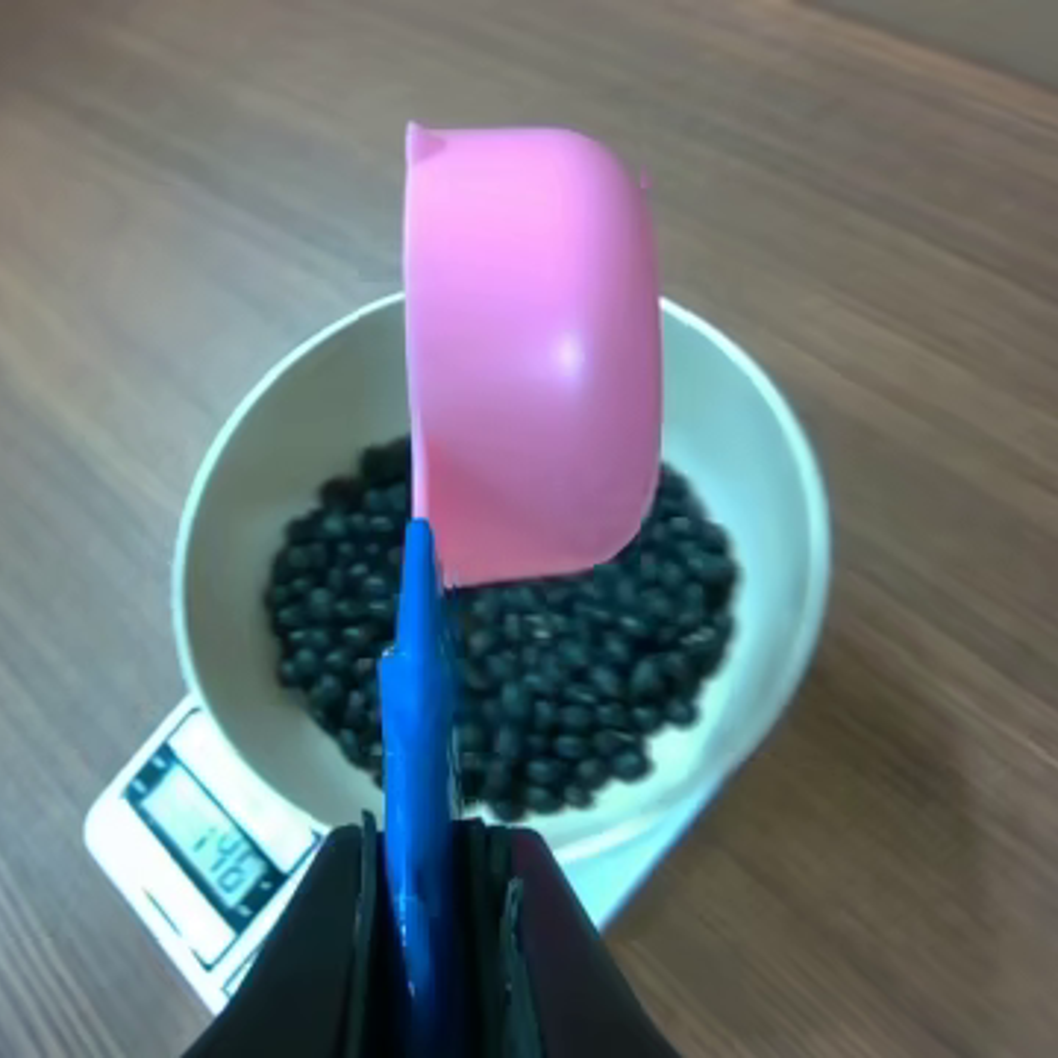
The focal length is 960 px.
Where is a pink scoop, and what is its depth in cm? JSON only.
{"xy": [527, 254], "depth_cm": 12.7}
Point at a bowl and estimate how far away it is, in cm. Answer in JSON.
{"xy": [324, 407], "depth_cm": 29.6}
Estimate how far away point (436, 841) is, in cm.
8.1
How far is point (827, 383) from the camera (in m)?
0.35
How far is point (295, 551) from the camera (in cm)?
29.4
